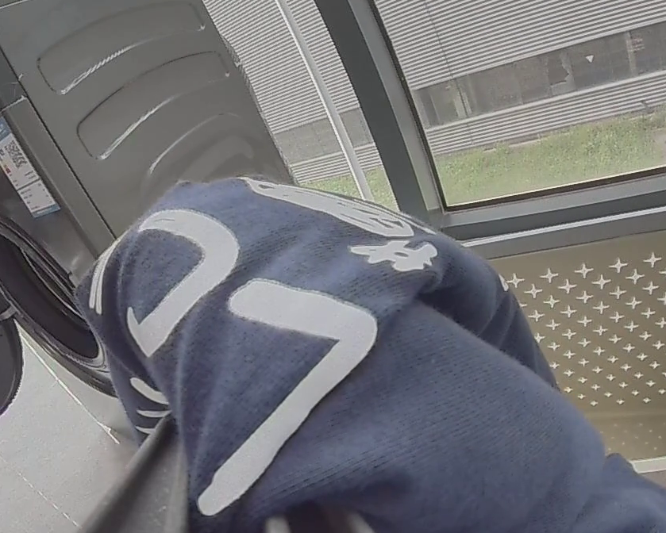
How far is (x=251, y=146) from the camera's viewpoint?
60.8 cm

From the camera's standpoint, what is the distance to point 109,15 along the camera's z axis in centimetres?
37.5

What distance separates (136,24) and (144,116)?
0.415ft

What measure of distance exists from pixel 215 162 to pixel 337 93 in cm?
50.1

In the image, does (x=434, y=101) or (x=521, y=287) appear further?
(x=434, y=101)

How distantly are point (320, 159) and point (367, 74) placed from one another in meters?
0.33

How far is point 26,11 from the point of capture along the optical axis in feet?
0.92

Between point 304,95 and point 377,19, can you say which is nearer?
point 377,19

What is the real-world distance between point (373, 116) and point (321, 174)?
0.30 metres

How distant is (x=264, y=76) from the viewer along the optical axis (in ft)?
3.12

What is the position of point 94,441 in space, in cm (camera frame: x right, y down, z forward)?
(-56.5, 46.7, 90.1)

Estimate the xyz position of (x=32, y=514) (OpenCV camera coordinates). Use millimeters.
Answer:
(-646, 624, 740)

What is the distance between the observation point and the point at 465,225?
3.457ft

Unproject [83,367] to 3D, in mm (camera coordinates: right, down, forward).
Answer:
(-461, 212, 694)

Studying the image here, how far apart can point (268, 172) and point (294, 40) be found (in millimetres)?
420

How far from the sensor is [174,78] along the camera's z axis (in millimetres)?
468

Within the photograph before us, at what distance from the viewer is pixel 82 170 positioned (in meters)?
0.35

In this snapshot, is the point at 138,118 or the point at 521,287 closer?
the point at 138,118

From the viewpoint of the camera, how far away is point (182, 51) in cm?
48.3

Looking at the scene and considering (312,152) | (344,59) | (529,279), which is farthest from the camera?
(312,152)

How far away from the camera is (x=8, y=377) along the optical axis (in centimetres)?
67.6

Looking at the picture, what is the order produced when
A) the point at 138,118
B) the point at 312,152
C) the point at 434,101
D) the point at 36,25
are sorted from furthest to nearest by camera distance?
the point at 312,152
the point at 434,101
the point at 138,118
the point at 36,25

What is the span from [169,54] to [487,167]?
0.80 m
